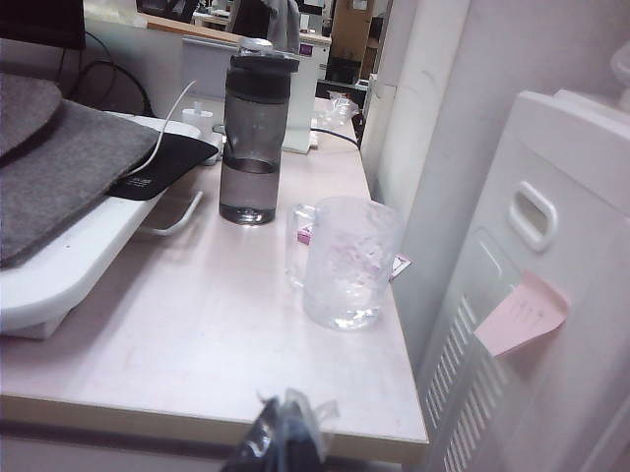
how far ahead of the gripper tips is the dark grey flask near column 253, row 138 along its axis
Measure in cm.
Looks like 43.2 cm.
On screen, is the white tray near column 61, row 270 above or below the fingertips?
The white tray near column 61, row 270 appears above the fingertips in the photo.
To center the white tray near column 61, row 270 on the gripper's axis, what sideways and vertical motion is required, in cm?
Aligning the claw with the white tray near column 61, row 270 in the gripper's own frame takes 17.7 cm to the left and 9.5 cm down.
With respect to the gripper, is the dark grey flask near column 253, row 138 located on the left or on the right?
Looks like left.
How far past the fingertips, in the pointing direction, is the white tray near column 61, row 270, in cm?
Still 19.9 cm.
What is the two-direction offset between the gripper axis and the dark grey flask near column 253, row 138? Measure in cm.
Go 7.4 cm to the left and 6.8 cm down.
